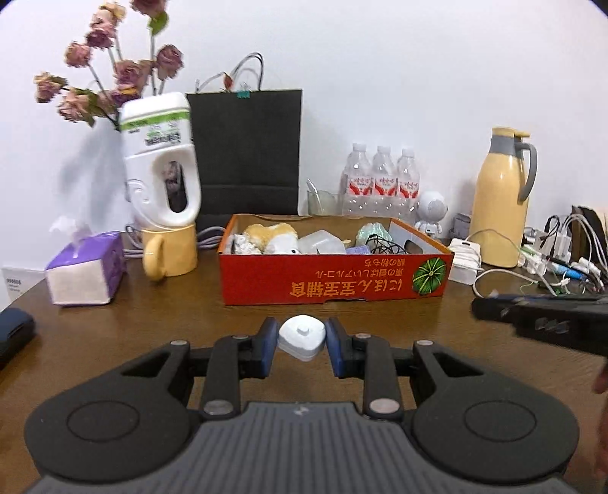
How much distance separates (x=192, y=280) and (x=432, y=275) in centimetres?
35.6

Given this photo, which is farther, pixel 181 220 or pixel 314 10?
pixel 314 10

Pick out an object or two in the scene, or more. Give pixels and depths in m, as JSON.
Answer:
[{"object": "brown wooden table", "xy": [152, 323], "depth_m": 0.299}, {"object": "red cardboard box", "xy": [334, 281], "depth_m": 0.355}]

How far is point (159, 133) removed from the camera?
0.348 metres

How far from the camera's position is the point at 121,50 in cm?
49.4

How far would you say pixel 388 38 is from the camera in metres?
0.543

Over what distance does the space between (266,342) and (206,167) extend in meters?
0.513

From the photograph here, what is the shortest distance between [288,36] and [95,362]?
0.734 m

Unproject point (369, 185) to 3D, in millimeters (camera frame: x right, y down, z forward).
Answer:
(153, -159, 627)

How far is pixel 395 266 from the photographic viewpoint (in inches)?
14.02

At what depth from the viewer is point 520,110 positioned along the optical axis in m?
0.604

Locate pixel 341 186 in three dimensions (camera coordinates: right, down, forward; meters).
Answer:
(0.092, -0.164, 0.669)

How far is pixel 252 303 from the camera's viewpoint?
358 millimetres

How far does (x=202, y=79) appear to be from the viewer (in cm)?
51.8

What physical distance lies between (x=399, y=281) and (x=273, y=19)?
65.9cm

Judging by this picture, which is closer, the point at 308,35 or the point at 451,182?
the point at 308,35

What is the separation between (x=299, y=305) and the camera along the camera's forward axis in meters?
0.363
